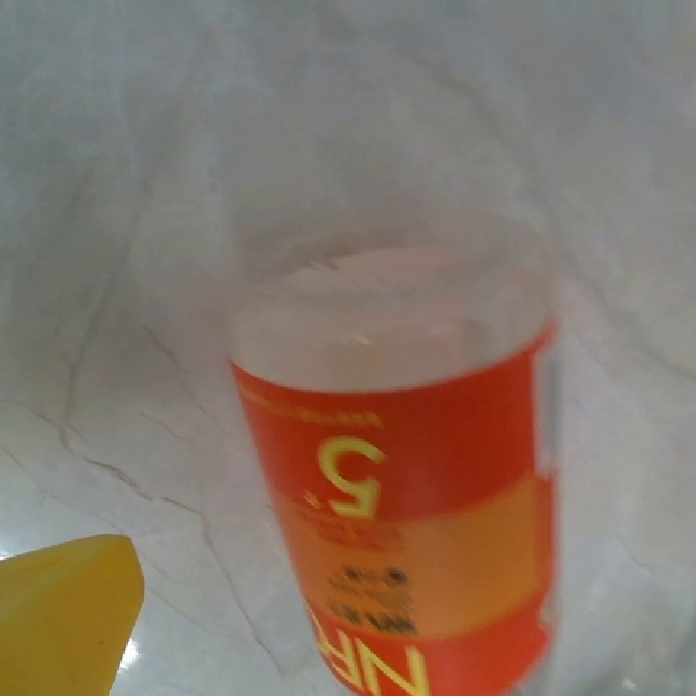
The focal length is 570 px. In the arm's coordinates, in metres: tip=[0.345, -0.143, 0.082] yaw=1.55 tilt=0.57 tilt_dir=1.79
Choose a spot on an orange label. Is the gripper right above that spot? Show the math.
Orange label: pixel (413, 496)
Where the gripper would land: (424, 565)
Offset right in the picture ≈ -0.002 m
Offset up in the picture ≈ 0.015 m
Picture right, in the arm's axes = (cos(yaw), sin(yaw)) = (cos(1.55), sin(1.55)) = (0.021, 1.000)
Picture up, in the arm's axes = (-sin(yaw), cos(yaw)) = (-1.000, 0.021)
Move = offset right × picture right + offset up × picture up = -0.002 × (0.021, 1.000) + 0.015 × (-1.000, 0.021) = (-0.015, -0.002) m
Goal = tip + move = (0.345, -0.143) + (-0.015, -0.002) = (0.330, -0.145) m
Length of the move = √((-0.015)² + (-0.002)²) = 0.015 m
Lined up (within 0.02 m)? 0.015 < 0.02, so yes
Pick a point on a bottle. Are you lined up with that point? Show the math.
Bottle: pixel (393, 337)
Where the gripper would land: (424, 565)
Offset right in the picture ≈ -0.002 m
Offset up in the picture ≈ 0.038 m
Picture right, in the arm's axes = (cos(yaw), sin(yaw)) = (cos(1.55), sin(1.55)) = (0.021, 1.000)
Picture up, in the arm's axes = (-sin(yaw), cos(yaw)) = (-1.000, 0.021)
Move = offset right × picture right + offset up × picture up = -0.002 × (0.021, 1.000) + 0.038 × (-1.000, 0.021) = (-0.038, -0.001) m
Goal = tip + move = (0.345, -0.143) + (-0.038, -0.001) = (0.307, -0.144) m
Length of the move = √((-0.038)² + (-0.001)²) = 0.038 m
Lined up (within 0.02 m)? 0.038 ≥ 0.02, so no
